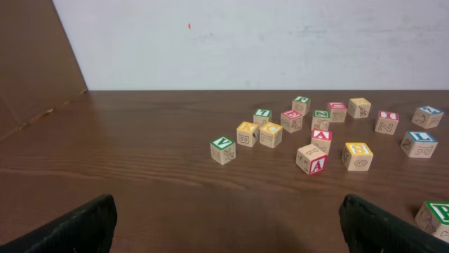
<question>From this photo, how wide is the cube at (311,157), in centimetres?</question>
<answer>4.8 cm or so.</answer>
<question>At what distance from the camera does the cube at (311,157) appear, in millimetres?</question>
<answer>Somewhere near 322 mm.</answer>
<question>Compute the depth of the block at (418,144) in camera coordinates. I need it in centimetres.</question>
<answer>It's about 33.8 cm away.</answer>
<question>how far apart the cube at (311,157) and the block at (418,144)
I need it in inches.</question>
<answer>Looks like 6.7 in.</answer>
